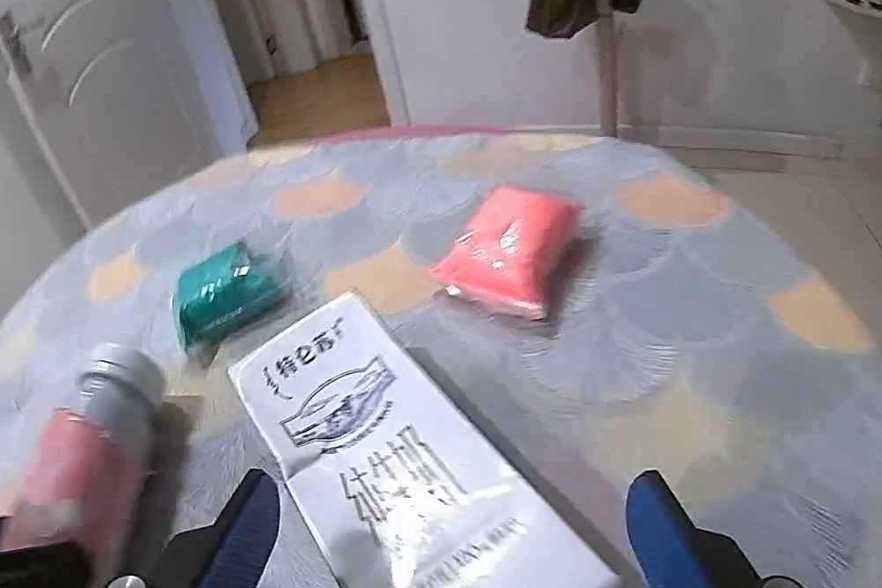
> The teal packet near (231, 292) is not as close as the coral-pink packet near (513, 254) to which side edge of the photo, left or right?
right
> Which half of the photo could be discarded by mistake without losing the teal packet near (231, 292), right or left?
right
